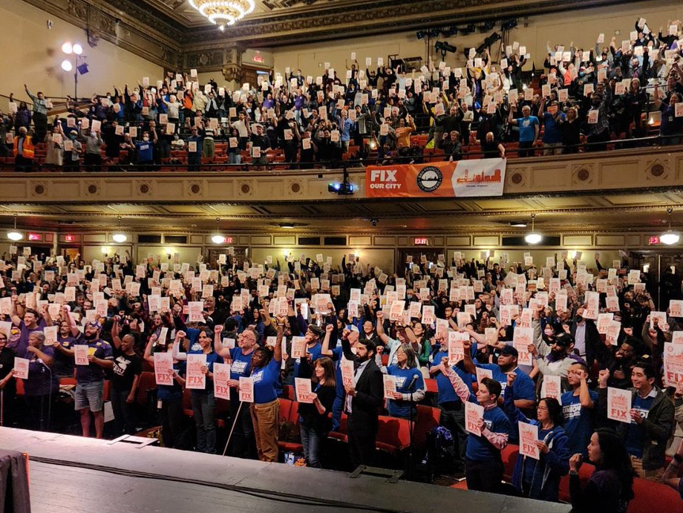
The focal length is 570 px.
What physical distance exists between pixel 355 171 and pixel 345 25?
12.1m

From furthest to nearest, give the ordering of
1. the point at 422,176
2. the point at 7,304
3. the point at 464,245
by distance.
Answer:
the point at 464,245 → the point at 422,176 → the point at 7,304

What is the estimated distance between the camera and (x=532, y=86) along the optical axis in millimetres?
15165

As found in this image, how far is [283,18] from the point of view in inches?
916

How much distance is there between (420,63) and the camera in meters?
22.0

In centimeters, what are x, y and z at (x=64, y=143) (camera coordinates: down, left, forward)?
(-288, 708, 1431)

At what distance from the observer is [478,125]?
12973 millimetres

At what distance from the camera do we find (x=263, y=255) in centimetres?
2037

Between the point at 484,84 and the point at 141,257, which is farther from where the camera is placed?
the point at 141,257

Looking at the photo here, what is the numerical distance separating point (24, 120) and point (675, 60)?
16.2 metres

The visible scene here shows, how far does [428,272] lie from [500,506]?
11240 mm

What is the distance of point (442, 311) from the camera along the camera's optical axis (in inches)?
461

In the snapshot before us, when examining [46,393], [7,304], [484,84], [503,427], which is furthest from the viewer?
[484,84]

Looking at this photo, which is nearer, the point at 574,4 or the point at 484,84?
the point at 484,84

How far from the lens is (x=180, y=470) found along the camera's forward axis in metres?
5.13

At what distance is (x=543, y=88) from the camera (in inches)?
536

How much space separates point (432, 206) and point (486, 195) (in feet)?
8.47

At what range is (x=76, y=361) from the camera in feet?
22.1

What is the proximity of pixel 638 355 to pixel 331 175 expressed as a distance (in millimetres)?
8307

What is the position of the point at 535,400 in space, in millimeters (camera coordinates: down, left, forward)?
(1410, -1894, 5727)

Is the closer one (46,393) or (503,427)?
(503,427)

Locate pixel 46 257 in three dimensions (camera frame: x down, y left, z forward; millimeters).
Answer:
(26, 10871, 20611)

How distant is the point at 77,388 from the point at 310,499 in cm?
386
